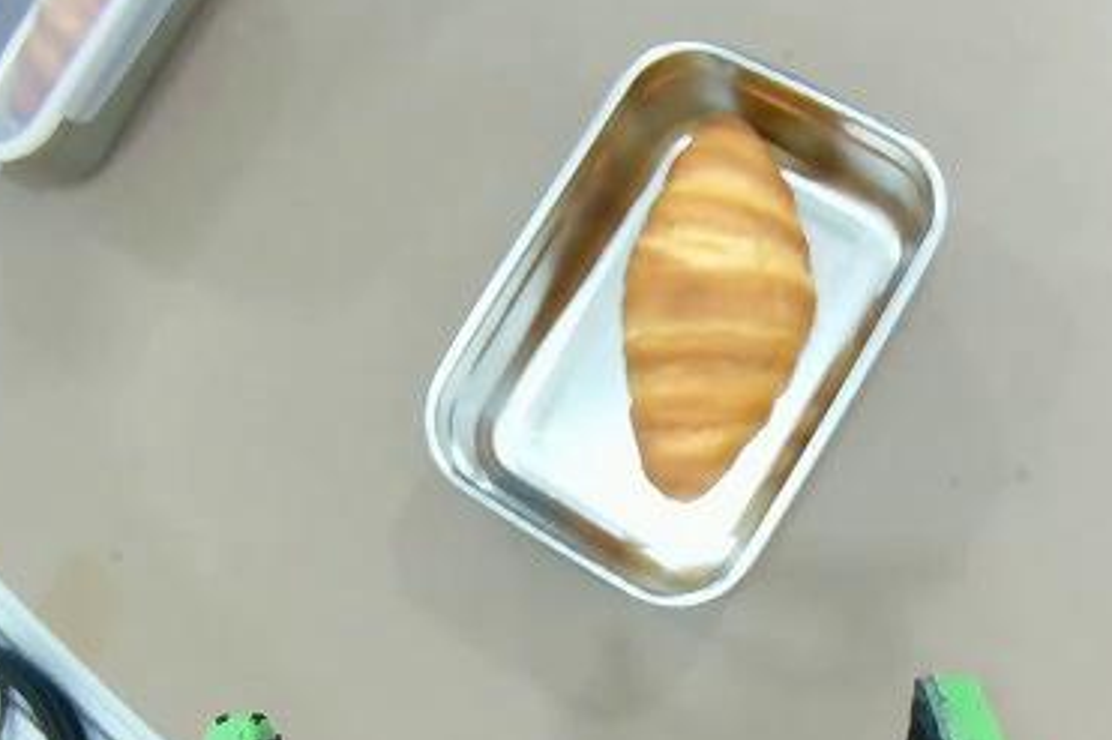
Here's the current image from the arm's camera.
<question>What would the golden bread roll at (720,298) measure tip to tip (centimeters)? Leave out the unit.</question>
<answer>13.6</answer>
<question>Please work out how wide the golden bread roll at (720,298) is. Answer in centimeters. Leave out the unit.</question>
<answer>6.8</answer>
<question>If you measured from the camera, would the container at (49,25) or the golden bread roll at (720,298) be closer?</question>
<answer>golden bread roll</answer>
